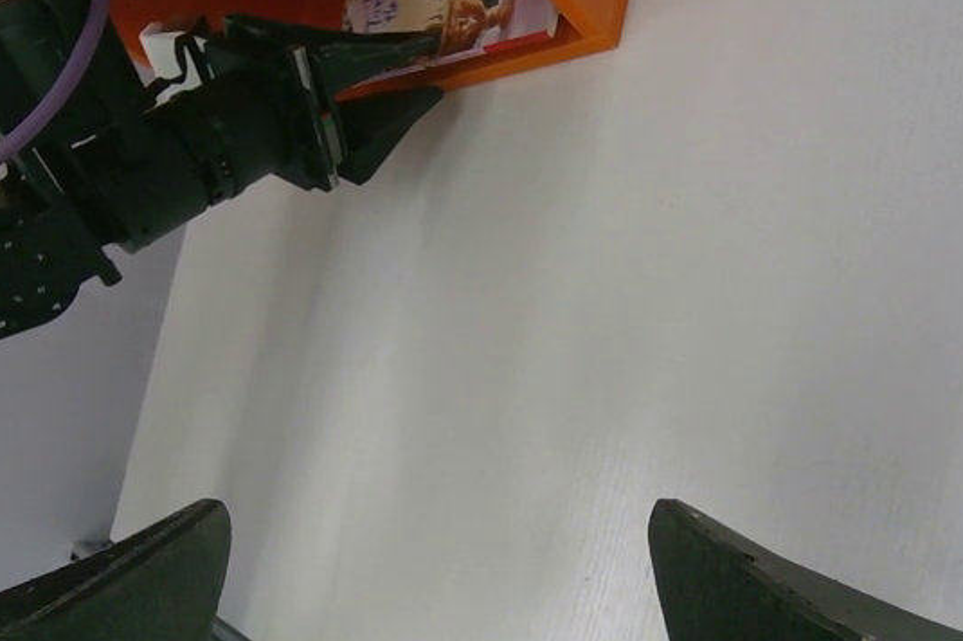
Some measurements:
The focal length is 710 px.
Operator: What advance is still needed to bring the fingertips level with the orange Othello book at 589,8? (Unit: inches) Just the number.
Robot: 12.4
Operator: In which direction and by how much should the end effector translate sideways to align with the orange Othello book at 589,8? (Unit: inches) Just the number. Use signs: + is right.
Robot: 2.9
